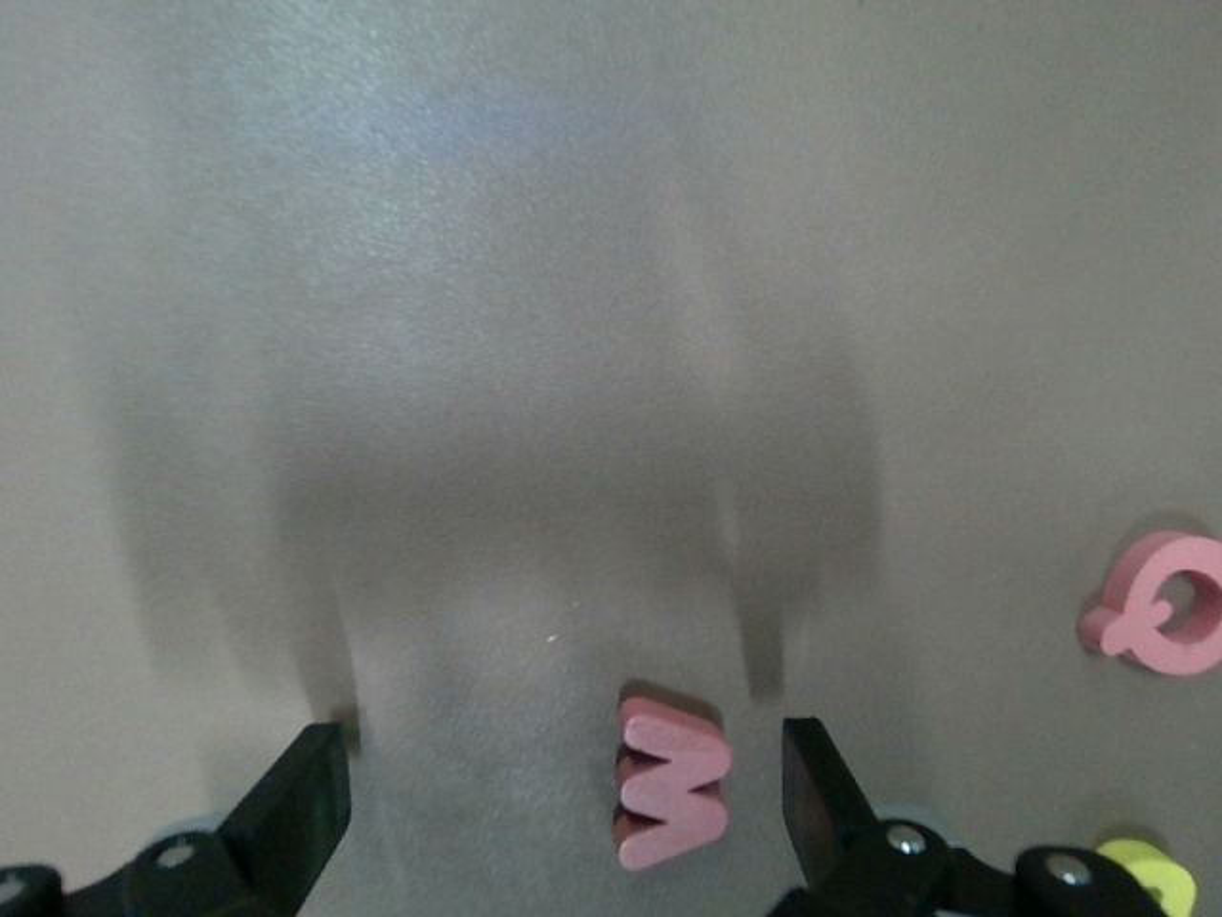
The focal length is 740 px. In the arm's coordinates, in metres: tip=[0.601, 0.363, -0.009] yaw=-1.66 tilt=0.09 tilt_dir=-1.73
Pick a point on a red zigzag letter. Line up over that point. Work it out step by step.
Red zigzag letter: pixel (676, 812)
Going straight down, the gripper lands at: (566, 730)
Gap right in the image ≈ 0.022 m
Gap up in the image ≈ -0.014 m
Image right, in the arm's axes = (cos(yaw), sin(yaw)) = (cos(-1.66), sin(-1.66)) = (-0.089, -0.996)
Image up, in the arm's axes = (-sin(yaw), cos(yaw)) = (0.996, -0.089)
Move = gap right * image right + gap up * image up = 0.022 * (-0.089, -0.996) + (-0.014) * (0.996, -0.089) = (-0.016, -0.021) m
Target = tip + move = (0.601, 0.363) + (-0.016, -0.021) = (0.585, 0.342) m
Distance to move = sqrt((-0.016)^2 + (-0.021)^2) = 0.026 m
Lined up before moving (within 0.02 m)? 0.026 >= 0.02, so no
